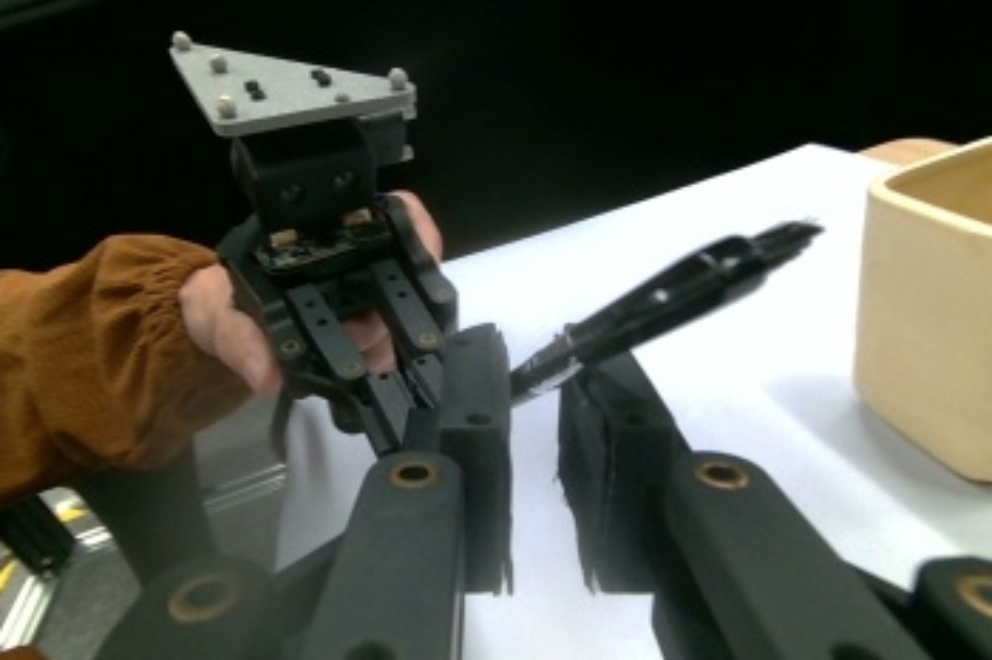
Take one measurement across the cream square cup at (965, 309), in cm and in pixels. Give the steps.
Real span ≈ 12.9 cm
Endpoints: (965, 145), (965, 474)
Span in pixels = 474 − 145 = 329 px
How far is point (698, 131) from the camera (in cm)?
81.6
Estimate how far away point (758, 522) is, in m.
0.06
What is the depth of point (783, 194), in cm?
49.8
